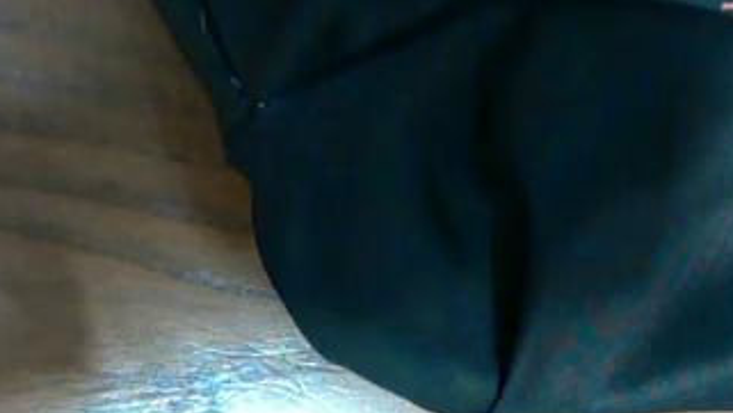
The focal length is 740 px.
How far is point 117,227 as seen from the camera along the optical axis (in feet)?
0.397

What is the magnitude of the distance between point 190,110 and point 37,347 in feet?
0.146

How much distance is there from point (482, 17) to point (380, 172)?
2.9 centimetres

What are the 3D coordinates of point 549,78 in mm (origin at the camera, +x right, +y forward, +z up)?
(29, 115, 20)

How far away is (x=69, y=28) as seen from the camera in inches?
4.59

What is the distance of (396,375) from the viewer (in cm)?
11.6

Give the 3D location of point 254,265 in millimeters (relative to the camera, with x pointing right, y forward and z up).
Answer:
(-18, 126, -10)

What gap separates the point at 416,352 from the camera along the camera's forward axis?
115 mm

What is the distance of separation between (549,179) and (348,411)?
2.15 inches

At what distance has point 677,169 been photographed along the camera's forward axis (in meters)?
0.118

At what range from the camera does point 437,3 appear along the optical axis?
112 millimetres

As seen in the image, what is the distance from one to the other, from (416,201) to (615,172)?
1.29 inches

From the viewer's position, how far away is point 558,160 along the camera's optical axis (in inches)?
4.55

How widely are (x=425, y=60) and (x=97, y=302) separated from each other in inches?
2.53

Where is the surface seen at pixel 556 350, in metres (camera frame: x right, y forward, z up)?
(0.031, 0.118, -0.024)

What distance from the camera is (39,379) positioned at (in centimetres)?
12.1

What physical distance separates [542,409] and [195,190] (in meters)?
0.068

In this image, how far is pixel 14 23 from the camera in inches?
4.53

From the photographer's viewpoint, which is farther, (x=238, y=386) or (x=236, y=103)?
(x=238, y=386)
